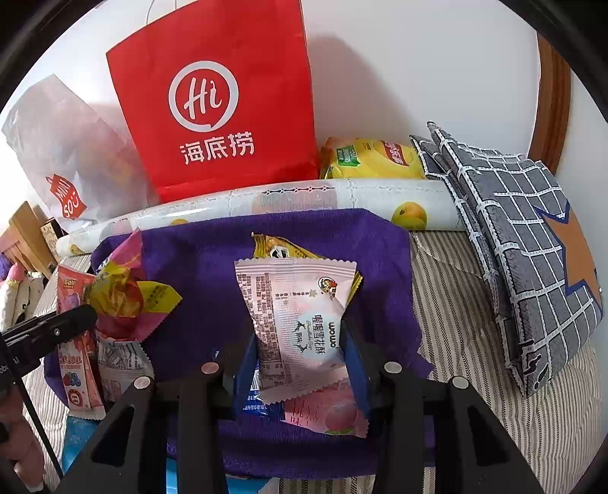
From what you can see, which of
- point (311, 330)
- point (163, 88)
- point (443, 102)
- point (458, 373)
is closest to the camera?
point (311, 330)

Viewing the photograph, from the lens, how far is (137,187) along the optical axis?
27.7 cm

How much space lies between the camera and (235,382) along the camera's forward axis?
0.234 ft

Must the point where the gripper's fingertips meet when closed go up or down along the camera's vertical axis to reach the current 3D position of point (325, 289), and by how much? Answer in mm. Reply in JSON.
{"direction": "up", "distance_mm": 24}

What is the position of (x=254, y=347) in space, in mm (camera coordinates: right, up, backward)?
(-21, -38, -101)

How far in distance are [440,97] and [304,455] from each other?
1.526 feet

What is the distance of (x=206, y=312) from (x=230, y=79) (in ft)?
0.736

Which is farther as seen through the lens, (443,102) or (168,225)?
(443,102)

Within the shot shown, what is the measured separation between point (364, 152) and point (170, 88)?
9.87 inches

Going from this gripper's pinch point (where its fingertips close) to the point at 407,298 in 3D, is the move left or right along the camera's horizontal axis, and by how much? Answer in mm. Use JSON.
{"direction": "right", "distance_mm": 73}

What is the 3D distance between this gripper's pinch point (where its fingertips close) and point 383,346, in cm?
5.3

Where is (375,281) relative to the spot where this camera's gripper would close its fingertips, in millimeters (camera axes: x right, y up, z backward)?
(57, 23, -46)

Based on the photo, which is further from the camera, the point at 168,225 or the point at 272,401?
the point at 168,225

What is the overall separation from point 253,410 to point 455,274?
0.216 m

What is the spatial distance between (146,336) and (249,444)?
123mm

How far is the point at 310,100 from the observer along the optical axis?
0.186m

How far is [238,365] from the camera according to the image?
79mm

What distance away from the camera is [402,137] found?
0.314 meters

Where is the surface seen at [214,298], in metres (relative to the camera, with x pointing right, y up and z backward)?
(-0.078, -0.031, -0.200)

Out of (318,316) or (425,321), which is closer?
(318,316)

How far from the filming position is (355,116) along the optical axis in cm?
29.9

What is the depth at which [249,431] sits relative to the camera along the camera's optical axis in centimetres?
12.5

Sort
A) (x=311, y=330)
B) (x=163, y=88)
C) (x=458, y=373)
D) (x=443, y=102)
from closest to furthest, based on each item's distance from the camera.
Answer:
(x=311, y=330), (x=458, y=373), (x=163, y=88), (x=443, y=102)

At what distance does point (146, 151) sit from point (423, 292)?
0.356 m

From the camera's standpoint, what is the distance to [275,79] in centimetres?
16.8

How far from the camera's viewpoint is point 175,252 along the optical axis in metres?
0.233

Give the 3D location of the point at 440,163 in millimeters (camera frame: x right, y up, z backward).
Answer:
(175, 126, -233)
